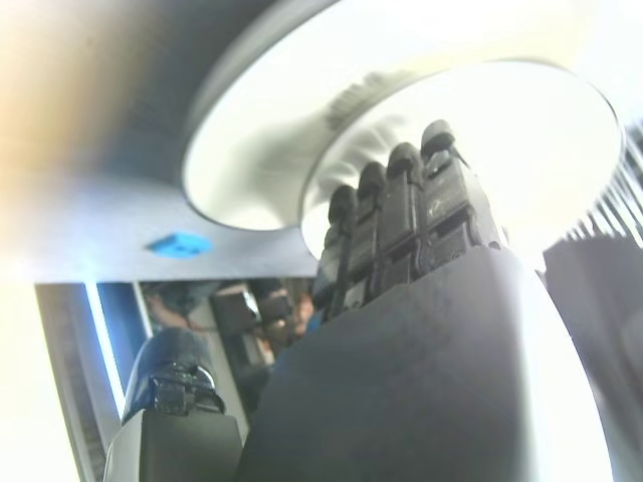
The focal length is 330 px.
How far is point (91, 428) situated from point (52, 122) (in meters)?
0.456

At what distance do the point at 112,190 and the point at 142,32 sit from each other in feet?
0.319

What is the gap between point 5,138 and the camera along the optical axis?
11.0cm

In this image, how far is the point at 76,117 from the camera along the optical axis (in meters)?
0.115

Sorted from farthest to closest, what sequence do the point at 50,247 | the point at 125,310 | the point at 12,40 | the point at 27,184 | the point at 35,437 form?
the point at 125,310, the point at 35,437, the point at 50,247, the point at 27,184, the point at 12,40

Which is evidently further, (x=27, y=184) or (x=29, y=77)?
(x=27, y=184)

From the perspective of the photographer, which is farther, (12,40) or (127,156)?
(127,156)

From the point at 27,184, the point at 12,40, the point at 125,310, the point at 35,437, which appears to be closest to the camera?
the point at 12,40

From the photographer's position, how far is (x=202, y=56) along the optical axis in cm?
11.1

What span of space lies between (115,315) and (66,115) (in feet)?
1.566

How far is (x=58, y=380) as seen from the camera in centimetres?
40.4

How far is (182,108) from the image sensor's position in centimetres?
13.0

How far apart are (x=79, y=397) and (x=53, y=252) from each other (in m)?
0.320

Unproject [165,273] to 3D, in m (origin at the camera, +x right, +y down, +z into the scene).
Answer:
(-0.179, 0.017, 0.331)

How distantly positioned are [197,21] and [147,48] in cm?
1.8

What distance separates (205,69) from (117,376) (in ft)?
1.633

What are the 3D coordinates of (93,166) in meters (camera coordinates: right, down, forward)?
(-0.109, -0.039, 0.143)

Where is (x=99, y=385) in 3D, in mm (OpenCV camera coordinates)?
(-327, 173, 439)

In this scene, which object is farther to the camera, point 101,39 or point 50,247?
point 50,247

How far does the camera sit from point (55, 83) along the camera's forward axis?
0.326 ft

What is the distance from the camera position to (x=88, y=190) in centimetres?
15.7

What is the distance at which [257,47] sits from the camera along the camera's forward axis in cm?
8.3

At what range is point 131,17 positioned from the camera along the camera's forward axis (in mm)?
89
